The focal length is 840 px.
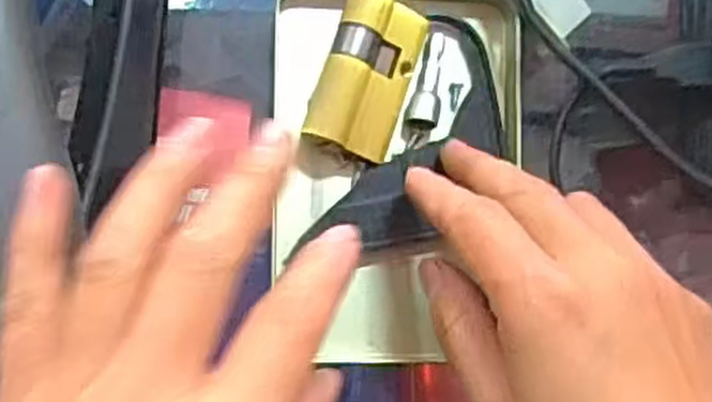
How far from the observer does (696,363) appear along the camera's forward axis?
224 millimetres

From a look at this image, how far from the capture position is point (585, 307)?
0.21 m

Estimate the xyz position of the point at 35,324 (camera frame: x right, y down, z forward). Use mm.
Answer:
(-73, 28, 189)

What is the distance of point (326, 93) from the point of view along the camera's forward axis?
0.940ft

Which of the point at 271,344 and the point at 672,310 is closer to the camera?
the point at 271,344

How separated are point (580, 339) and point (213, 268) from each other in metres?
0.09

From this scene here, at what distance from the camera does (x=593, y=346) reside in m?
0.21

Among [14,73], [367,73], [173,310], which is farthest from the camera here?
[367,73]

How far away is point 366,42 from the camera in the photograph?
29.1 centimetres

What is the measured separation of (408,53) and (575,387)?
0.453 feet

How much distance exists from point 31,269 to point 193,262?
0.125 feet

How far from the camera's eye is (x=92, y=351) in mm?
180

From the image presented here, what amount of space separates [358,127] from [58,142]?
10.2 centimetres

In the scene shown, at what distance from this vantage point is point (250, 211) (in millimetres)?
205

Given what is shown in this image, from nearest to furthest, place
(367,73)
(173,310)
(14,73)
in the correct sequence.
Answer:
(173,310) → (14,73) → (367,73)

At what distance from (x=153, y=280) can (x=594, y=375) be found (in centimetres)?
10.9

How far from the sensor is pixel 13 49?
0.724 ft

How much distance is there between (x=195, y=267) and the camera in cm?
19.4

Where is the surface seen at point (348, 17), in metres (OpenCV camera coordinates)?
(-0.003, -0.063, 0.291)

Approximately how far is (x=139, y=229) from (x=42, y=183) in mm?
27

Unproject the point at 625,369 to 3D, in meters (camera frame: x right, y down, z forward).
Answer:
(0.066, 0.041, 0.208)

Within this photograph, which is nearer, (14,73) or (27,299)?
(27,299)

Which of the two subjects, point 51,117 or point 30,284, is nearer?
point 30,284
